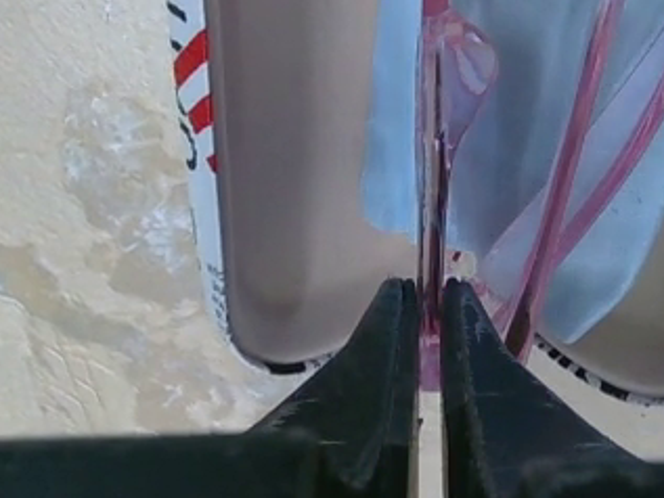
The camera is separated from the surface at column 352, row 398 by 9.1 cm.
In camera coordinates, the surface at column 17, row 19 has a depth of 17.5 cm.
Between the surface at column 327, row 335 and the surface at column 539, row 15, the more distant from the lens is the surface at column 327, row 335.
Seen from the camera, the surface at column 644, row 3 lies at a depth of 13.5 cm.
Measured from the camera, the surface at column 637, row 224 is 15.3 cm away.
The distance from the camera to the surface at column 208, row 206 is 13.5 cm.
